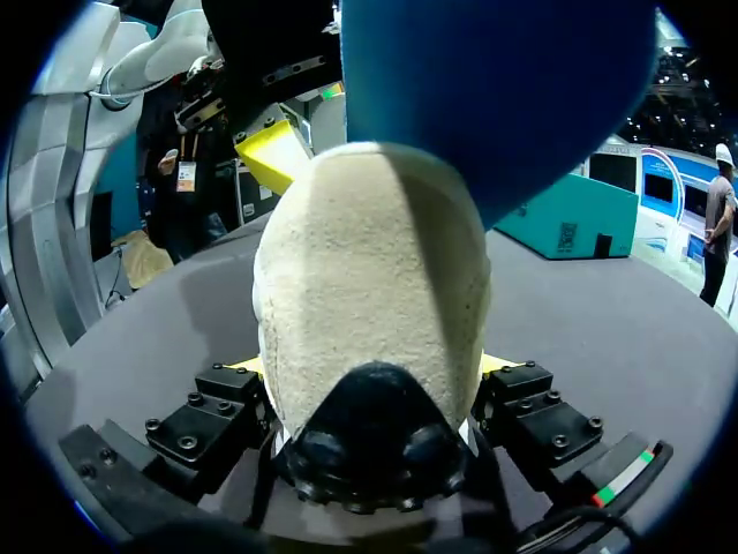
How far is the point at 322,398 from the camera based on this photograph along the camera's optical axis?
50 millimetres

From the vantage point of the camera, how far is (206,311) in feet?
0.661

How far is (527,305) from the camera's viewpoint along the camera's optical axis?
8.04 inches

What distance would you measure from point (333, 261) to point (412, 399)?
0.116ft

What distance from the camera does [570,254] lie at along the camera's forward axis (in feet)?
1.013

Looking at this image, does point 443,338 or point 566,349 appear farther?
point 566,349

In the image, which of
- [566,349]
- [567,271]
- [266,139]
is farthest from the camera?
[567,271]

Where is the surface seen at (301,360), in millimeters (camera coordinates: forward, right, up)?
(52, -17, -22)

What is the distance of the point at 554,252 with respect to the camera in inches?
12.13

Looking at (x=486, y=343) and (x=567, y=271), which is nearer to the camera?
(x=486, y=343)

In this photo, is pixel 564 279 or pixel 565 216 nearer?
pixel 564 279

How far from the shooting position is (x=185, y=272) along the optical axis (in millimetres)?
291

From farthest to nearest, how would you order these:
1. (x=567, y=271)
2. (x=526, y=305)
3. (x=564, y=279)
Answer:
1. (x=567, y=271)
2. (x=564, y=279)
3. (x=526, y=305)

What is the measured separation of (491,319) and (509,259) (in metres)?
0.174

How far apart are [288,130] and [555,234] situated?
380 mm

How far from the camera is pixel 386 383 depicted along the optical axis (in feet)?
0.155

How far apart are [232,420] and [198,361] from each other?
0.128m

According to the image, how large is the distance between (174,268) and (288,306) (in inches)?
15.94

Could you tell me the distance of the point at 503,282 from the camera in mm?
253

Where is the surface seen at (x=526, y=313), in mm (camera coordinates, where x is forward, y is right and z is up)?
(192, 141, -45)

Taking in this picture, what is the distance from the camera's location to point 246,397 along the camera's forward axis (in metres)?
0.063

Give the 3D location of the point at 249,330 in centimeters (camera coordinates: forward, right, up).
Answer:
(17.9, -10.3, -5.4)
